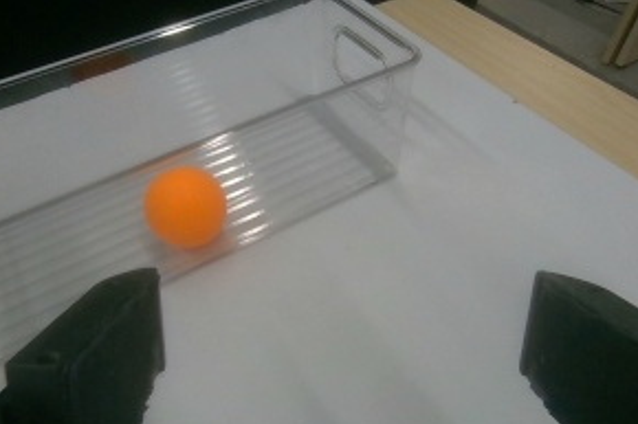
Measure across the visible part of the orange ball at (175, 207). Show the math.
True size ≈ 3.7 cm
Endpoints: (146, 207), (225, 207)
Size in the image = 225 - 146 = 79 px
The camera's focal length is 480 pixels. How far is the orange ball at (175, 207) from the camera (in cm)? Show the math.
Distance from the camera = focal length × true size / size in the image = 480 × 3.7 / 79 = 22.5 cm
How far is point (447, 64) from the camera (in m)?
0.343
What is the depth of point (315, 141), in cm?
22.4
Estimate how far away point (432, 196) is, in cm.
26.7
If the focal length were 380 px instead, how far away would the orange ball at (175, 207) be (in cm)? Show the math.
Distance from the camera = focal length × true size / size in the image = 380 × 3.7 / 79 = 17.8 cm
